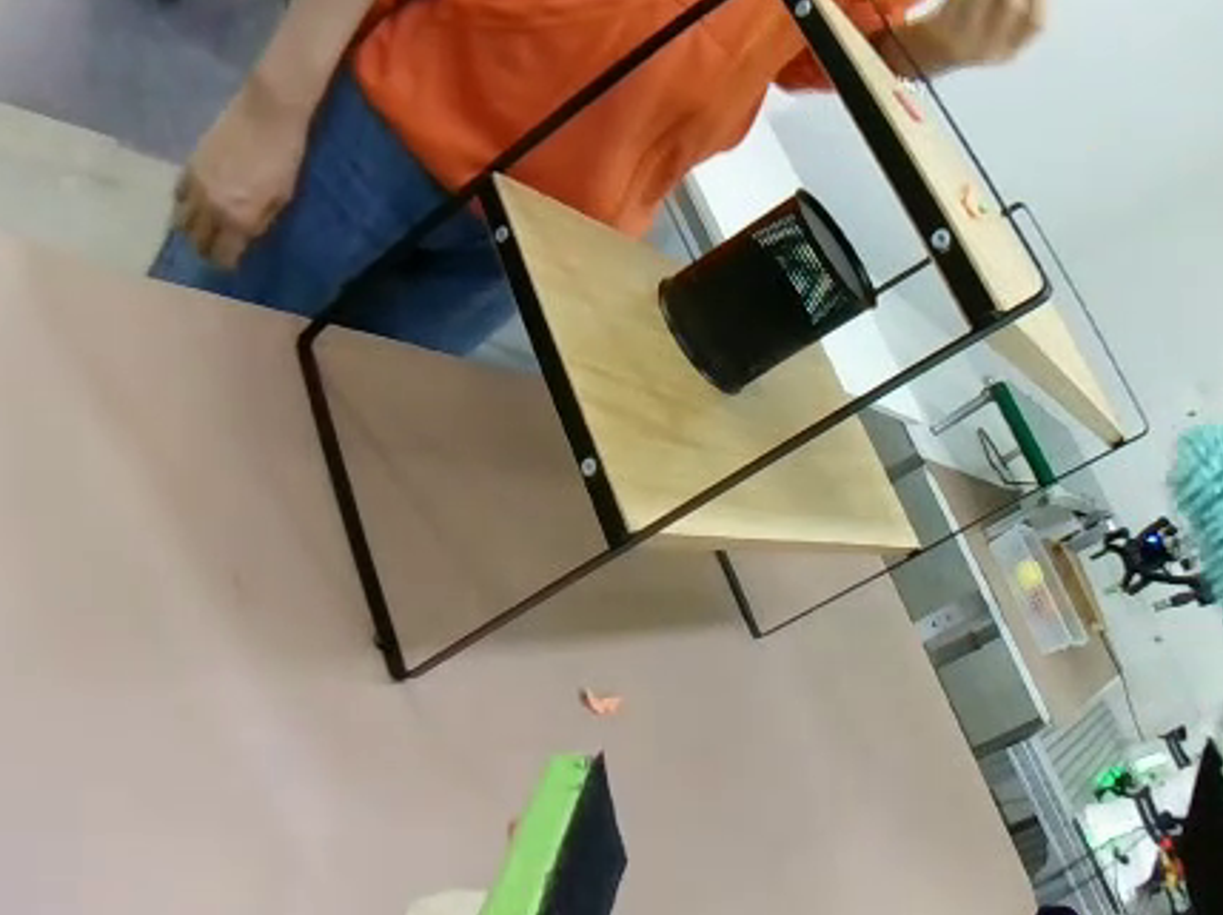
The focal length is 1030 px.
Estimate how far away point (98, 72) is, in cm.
128.4
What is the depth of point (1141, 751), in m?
2.470
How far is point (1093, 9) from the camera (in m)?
2.231
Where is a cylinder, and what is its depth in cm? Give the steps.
Pixel: (782, 283)
Opposite edges: (682, 350), (846, 242)
Size in the image = sqrt((846 - 682)^2 + (350 - 242)^2) = 196 px
Real size ≈ 11.2 cm
Distance = focal length * real size / size in the image = 1030 * 11.2 / 196 = 58.9 cm
